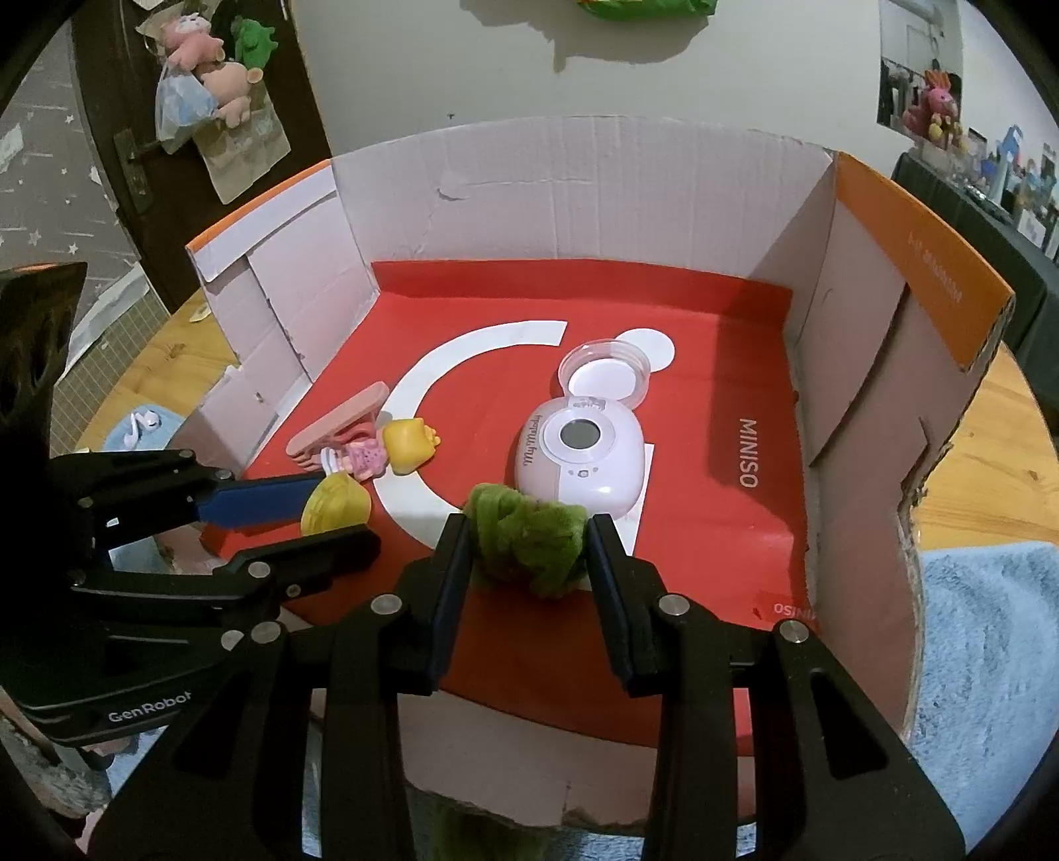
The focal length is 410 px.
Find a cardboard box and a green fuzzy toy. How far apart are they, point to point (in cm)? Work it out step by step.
Cardboard box: pixel (546, 210), depth ≈ 19.3 cm
Green fuzzy toy: pixel (527, 539), depth ≈ 11.2 cm
Gap in the image plane ≈ 14.3 cm
Depth gap = 19.3 - 11.2 = 8.1 cm
Straight-line distance = √(gap in the image plane² + depth gap²) = √(14.3² + 8.1²) = 16.4 cm
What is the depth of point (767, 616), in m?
0.103
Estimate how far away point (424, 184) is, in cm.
19.8
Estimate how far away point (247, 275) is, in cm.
16.5
